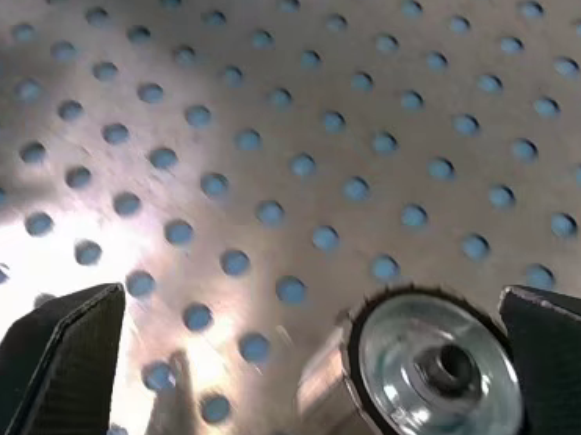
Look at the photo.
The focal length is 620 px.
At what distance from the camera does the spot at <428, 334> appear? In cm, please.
10.9
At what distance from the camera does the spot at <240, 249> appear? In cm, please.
14.4
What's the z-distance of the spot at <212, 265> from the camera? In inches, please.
5.6
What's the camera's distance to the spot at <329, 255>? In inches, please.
5.7
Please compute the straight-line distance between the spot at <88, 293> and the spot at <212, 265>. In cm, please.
5.1
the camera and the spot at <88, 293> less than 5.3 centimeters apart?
no
